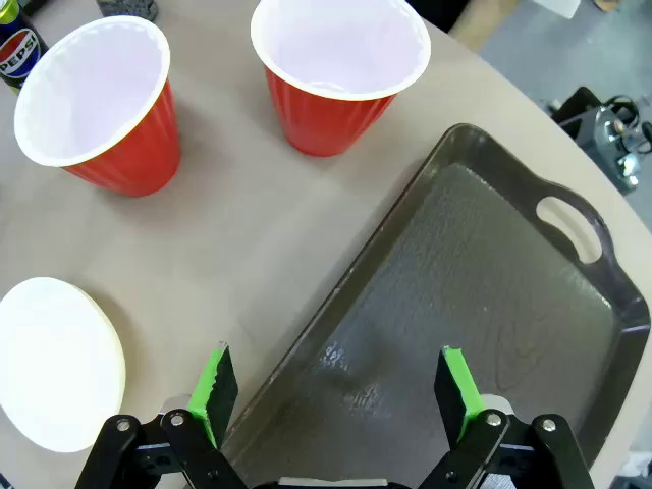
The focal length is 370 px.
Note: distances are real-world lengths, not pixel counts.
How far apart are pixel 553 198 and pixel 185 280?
30.6 cm

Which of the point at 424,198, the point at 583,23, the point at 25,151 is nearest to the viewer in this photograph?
the point at 25,151

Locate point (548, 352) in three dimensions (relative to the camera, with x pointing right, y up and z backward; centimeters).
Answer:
(17.8, -8.2, -26.0)

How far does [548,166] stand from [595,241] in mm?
84

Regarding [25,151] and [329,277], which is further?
[329,277]

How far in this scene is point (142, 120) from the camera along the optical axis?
147mm

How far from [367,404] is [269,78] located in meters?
0.214

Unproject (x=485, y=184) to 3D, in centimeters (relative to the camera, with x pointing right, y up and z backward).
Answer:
(12.5, 5.5, -28.0)

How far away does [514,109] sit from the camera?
0.985ft

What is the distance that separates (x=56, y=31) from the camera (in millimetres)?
256

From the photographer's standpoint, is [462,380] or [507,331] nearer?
[462,380]

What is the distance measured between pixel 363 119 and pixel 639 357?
324 millimetres

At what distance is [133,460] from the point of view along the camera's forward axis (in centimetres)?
8.4

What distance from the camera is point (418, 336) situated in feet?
0.821

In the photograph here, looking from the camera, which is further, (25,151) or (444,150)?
(444,150)

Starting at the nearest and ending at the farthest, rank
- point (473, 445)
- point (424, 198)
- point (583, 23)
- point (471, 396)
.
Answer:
point (473, 445), point (471, 396), point (424, 198), point (583, 23)

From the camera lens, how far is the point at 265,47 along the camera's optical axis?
0.172 meters

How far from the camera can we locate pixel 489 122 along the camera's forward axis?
29.3 centimetres

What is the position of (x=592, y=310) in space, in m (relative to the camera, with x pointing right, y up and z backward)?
(0.235, -0.052, -0.272)

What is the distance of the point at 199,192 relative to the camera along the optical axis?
25.1 centimetres

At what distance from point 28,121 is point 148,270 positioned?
0.431ft

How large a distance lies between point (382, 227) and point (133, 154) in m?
0.153

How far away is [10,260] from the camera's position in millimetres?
221
